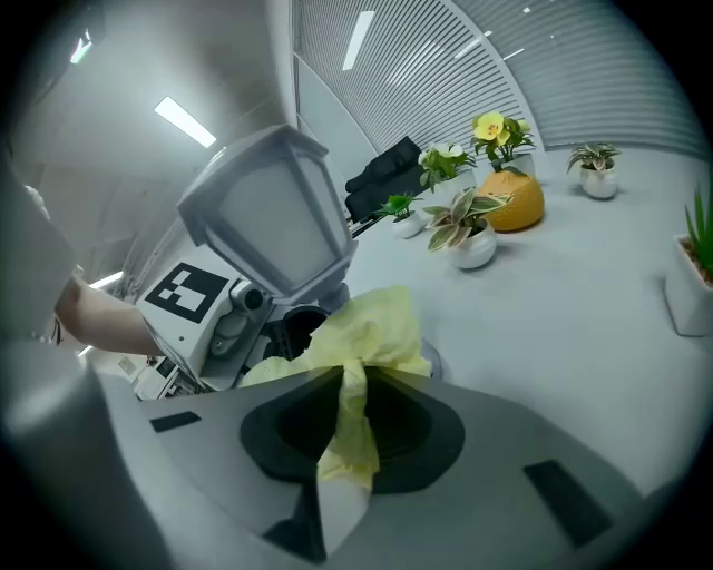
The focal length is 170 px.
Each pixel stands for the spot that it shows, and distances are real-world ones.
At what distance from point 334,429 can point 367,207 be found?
1513mm

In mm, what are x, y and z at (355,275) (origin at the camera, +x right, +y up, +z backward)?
(2, 17, -359)

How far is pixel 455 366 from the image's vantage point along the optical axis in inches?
4.28

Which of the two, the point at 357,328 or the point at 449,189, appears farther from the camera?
the point at 449,189

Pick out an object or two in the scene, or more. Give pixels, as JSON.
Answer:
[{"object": "yellow mesh cloth", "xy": [362, 335]}]

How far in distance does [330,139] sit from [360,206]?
1066 millimetres

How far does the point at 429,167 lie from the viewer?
0.971 feet

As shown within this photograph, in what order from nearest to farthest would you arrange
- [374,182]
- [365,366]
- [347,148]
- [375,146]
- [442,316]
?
[365,366]
[442,316]
[374,182]
[375,146]
[347,148]

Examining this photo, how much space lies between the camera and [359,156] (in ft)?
4.73

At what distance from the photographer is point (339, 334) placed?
11.2cm

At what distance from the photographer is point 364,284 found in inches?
11.90

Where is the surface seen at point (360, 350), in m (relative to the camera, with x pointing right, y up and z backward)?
(0.004, -0.046, -0.110)

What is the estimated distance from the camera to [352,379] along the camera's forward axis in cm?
10.0

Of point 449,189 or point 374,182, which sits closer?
point 449,189

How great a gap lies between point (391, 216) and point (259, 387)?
0.65m

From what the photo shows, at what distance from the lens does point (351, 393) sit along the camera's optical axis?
9.8 cm

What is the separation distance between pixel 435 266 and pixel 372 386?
18.1 cm

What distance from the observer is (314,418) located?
0.244 feet
